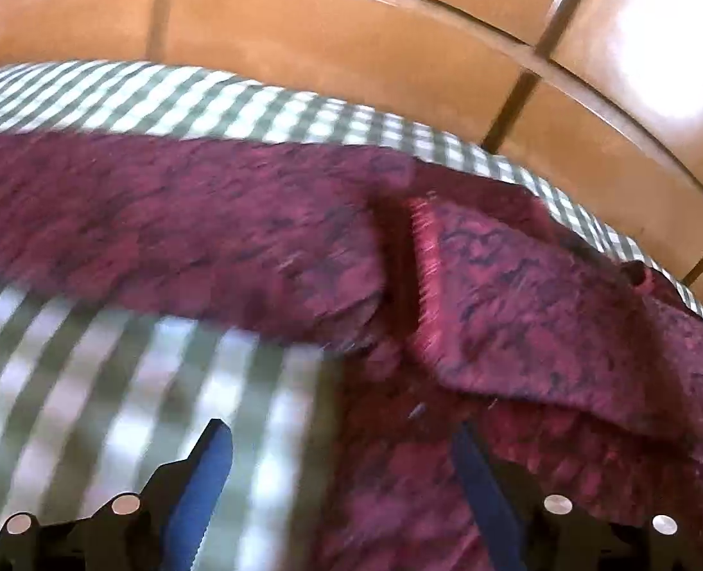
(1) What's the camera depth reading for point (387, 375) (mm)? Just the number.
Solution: 144
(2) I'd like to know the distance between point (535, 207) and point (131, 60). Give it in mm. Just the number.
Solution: 426
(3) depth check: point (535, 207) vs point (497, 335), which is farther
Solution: point (535, 207)
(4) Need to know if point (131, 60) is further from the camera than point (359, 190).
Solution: Yes
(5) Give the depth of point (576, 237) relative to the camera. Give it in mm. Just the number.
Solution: 286
